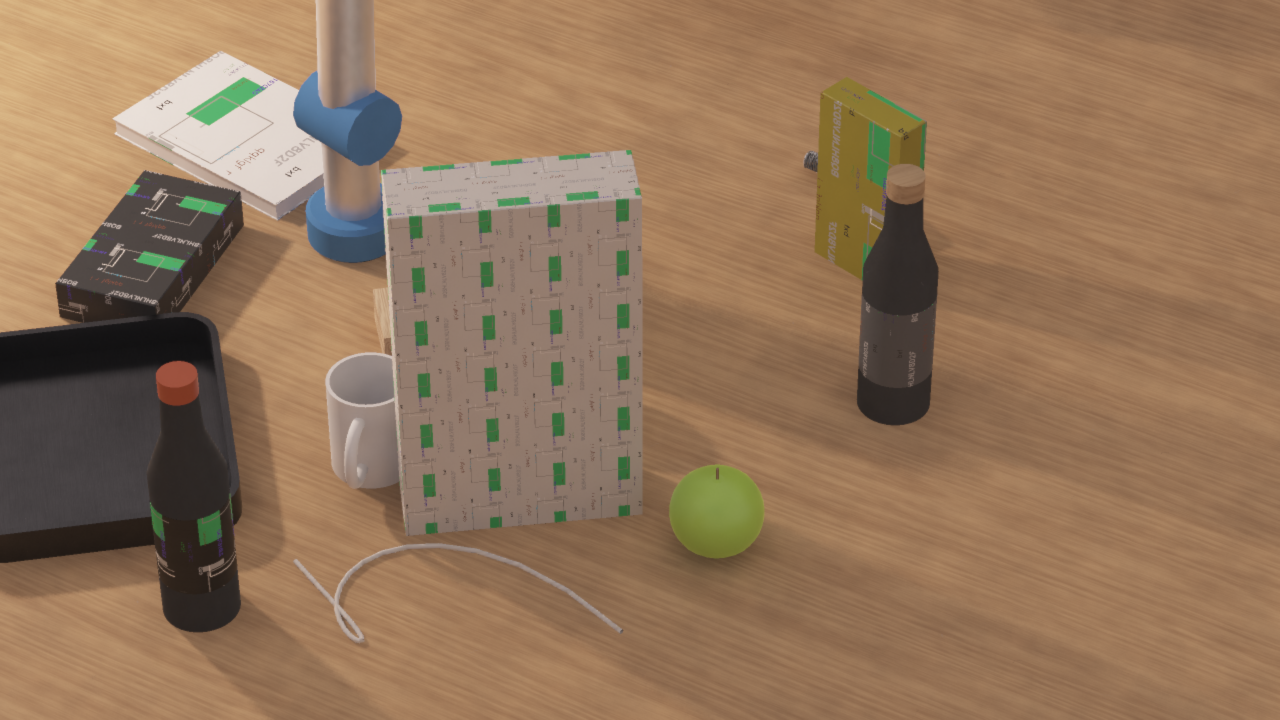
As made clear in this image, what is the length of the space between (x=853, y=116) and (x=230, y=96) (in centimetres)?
61.4

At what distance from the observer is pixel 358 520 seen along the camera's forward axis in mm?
2818

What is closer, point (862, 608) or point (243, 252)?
point (862, 608)

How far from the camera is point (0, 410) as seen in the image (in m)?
2.917

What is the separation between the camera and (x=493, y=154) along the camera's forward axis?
125.70 inches

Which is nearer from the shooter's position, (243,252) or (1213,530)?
(1213,530)

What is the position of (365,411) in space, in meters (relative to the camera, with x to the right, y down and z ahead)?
(-0.215, 0.040, 2.796)

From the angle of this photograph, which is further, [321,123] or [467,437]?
[321,123]

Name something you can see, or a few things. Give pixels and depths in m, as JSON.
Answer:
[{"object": "box", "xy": [859, 168], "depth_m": 2.983}]

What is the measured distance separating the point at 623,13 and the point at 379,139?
0.433 metres

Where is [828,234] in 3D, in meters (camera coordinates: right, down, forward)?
(0.161, -0.107, 3.055)

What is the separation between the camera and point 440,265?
2.637 metres

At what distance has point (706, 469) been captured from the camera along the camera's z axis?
2.764 meters

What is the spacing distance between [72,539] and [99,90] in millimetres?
628

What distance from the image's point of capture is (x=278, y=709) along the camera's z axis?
2657mm

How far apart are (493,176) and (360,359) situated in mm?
268

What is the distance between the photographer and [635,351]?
271.5 centimetres

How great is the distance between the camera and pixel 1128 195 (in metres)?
3.144
